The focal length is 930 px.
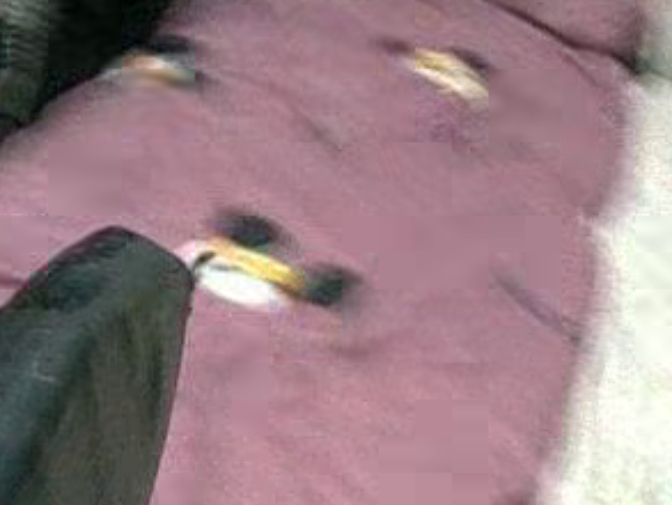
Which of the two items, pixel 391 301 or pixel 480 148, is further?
pixel 480 148

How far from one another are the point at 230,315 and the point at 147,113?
0.281 meters

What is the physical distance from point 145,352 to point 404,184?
0.770 meters

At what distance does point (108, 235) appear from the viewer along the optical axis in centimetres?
9.3

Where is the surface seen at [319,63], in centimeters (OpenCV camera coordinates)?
(-1.6, -20.2, 100.6)

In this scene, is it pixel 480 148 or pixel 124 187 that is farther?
pixel 480 148

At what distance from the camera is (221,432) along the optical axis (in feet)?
1.864

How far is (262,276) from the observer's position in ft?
2.310

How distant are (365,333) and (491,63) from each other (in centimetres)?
55.7

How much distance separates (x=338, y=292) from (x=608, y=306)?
27.0 cm

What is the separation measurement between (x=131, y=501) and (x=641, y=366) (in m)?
0.732

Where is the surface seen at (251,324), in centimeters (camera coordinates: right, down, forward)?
(-5.7, 4.9, 65.2)

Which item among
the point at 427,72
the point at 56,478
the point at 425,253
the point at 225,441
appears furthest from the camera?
the point at 427,72

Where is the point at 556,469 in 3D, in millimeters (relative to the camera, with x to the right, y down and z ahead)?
(153, 151, 645)

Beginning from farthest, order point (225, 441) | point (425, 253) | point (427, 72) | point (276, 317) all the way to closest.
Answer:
point (427, 72) → point (425, 253) → point (276, 317) → point (225, 441)

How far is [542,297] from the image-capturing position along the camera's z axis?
759mm

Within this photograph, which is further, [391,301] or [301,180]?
[301,180]

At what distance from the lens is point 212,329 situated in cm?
63.7

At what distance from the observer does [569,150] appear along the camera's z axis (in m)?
0.983

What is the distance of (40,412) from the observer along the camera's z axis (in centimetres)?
6.6

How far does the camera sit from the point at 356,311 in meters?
0.693

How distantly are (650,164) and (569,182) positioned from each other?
0.223 metres

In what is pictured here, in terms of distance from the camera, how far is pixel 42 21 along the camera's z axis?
1.250m
